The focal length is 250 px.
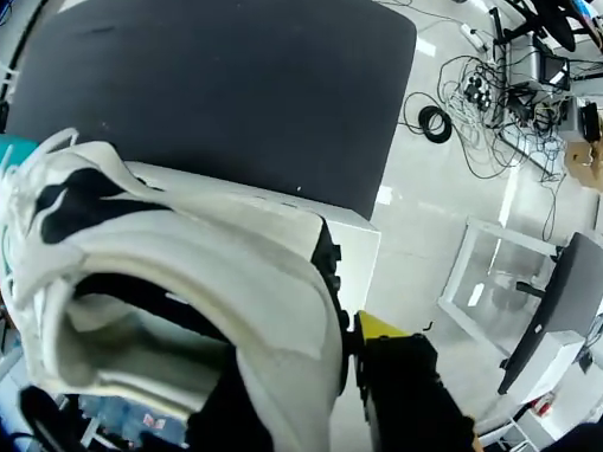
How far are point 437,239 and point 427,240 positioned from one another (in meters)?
0.070

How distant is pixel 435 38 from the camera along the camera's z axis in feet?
3.123

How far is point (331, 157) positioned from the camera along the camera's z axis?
0.362 m

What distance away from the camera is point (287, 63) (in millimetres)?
328

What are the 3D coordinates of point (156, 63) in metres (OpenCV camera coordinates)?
(-0.263, -0.280, 0.313)

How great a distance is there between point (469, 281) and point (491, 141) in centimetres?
87.1

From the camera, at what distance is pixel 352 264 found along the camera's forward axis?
0.252 m

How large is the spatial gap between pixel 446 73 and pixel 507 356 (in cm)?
144.7

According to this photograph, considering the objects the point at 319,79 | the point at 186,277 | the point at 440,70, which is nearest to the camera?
the point at 186,277

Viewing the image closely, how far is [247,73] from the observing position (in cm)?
33.0

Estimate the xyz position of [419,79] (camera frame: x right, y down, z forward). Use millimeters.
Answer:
(588, -758, 1017)

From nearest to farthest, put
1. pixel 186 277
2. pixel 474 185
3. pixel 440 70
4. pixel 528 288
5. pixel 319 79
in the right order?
pixel 186 277, pixel 319 79, pixel 528 288, pixel 440 70, pixel 474 185

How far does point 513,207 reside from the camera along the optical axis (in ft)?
3.877

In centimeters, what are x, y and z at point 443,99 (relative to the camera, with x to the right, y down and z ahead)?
(73.1, -67.2, 103.8)

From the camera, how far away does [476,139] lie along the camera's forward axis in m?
1.084

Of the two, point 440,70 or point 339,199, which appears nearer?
point 339,199

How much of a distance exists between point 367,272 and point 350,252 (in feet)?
0.102

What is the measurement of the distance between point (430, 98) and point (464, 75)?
1.050 ft

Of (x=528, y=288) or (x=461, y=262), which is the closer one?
(x=528, y=288)

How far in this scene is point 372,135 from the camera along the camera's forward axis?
35.6 cm

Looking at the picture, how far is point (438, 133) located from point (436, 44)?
1.814 ft

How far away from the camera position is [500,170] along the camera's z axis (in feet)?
3.696

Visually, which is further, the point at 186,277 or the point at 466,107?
the point at 466,107
